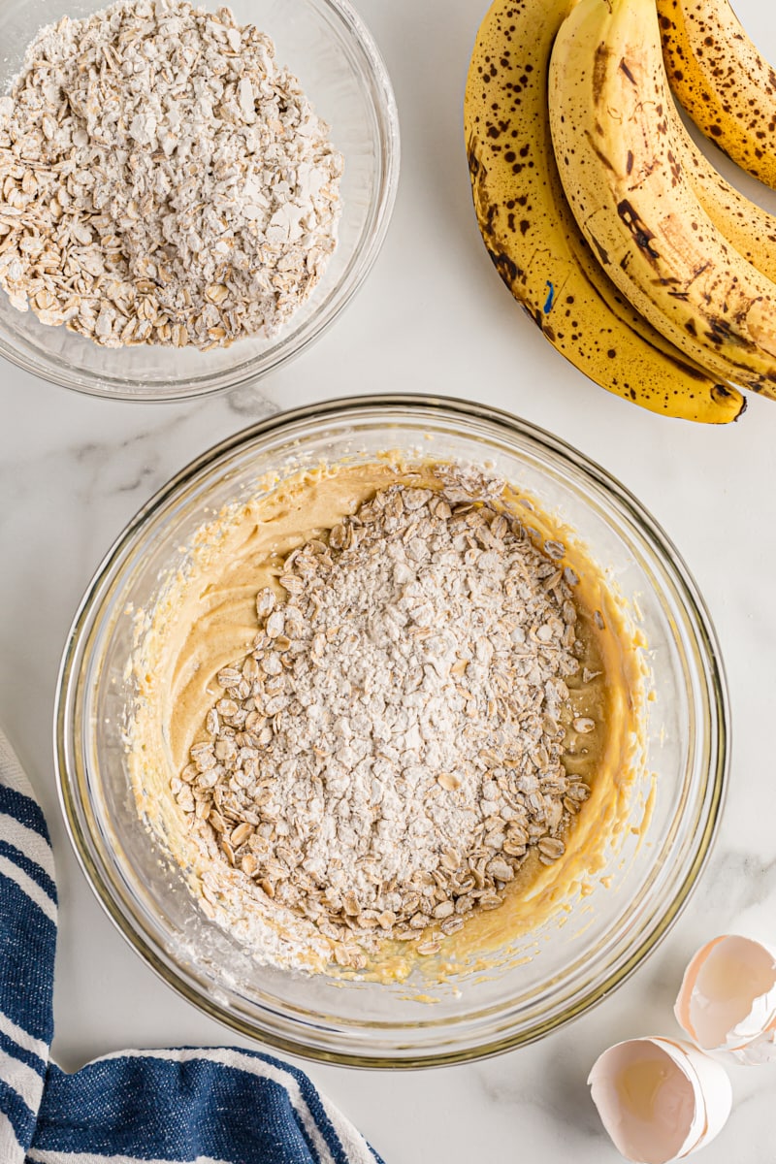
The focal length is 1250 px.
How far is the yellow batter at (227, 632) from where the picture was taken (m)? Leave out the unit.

0.438

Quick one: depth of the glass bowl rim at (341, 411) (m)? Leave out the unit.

0.416

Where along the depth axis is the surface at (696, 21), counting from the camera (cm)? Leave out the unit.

40.5

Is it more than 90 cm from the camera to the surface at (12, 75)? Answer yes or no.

No.

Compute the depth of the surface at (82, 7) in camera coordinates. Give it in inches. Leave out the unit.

16.8

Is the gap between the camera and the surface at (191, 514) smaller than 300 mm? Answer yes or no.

No.

